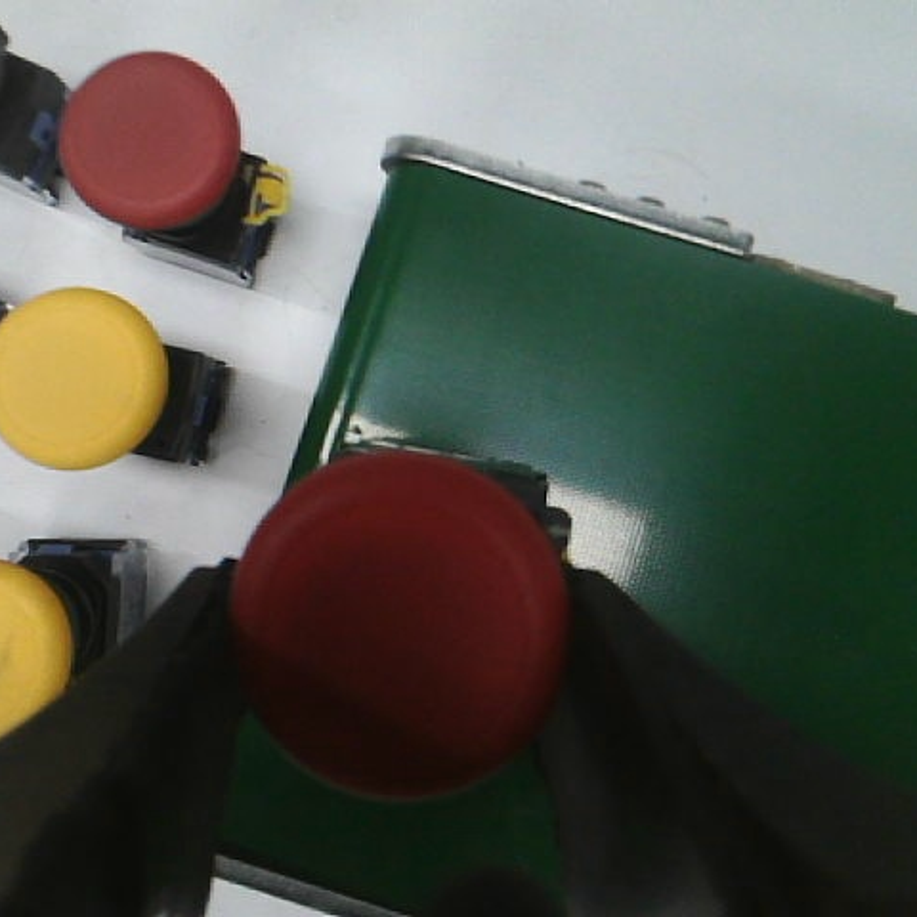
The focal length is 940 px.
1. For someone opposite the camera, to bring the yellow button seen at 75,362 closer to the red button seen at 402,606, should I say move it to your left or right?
left
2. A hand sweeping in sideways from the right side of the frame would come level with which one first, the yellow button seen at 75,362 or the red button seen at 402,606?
the red button
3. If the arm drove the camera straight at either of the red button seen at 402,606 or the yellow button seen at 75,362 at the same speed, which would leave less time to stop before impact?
the red button
